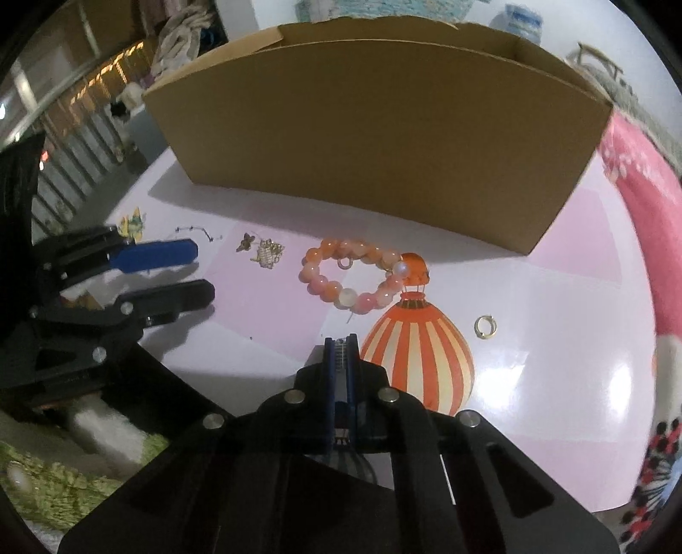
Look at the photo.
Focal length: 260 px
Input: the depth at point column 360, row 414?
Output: 71 mm.
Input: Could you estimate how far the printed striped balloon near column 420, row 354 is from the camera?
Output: 119 mm.
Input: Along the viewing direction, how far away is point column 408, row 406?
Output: 71 mm.
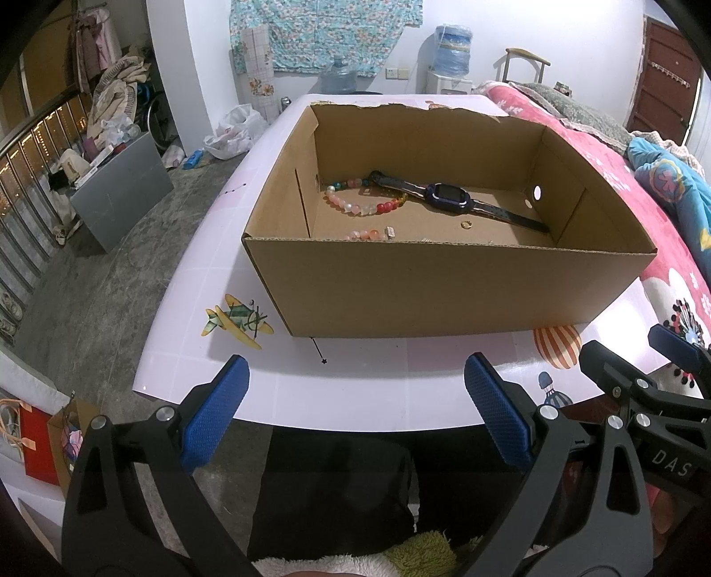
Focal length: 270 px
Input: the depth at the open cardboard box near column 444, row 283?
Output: 152 mm.
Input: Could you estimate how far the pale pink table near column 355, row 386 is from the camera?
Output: 194 mm.
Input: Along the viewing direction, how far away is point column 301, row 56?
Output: 1436 mm.
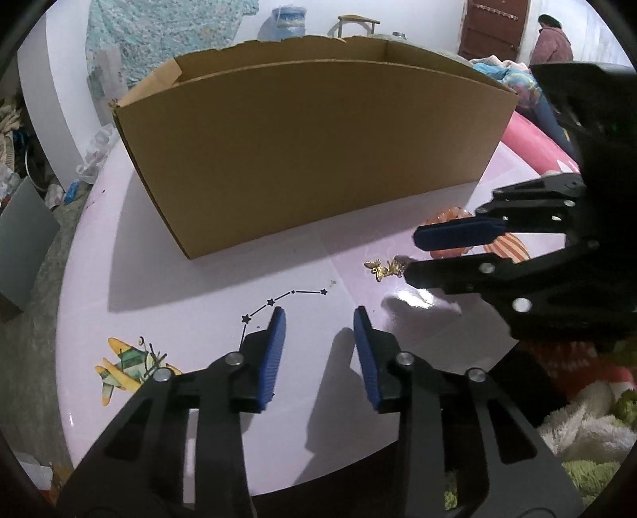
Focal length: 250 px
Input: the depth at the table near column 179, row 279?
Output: 145 mm.
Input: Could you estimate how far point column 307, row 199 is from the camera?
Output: 156 mm.
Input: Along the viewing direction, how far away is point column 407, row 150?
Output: 151 mm.
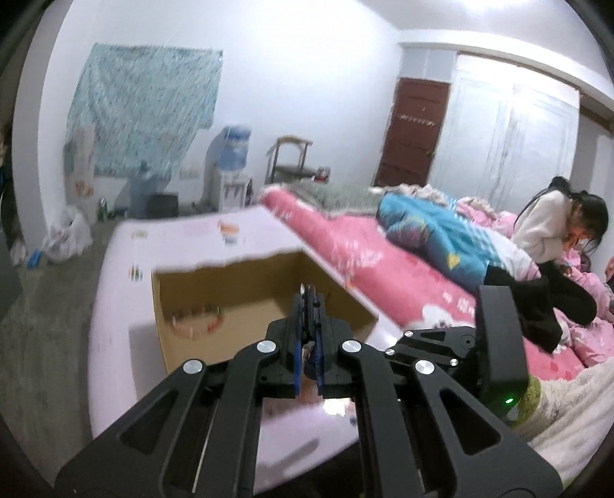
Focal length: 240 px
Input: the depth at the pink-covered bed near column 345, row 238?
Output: 759 mm.
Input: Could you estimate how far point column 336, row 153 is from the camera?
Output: 2727 mm.
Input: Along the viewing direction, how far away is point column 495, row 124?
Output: 1777 mm.
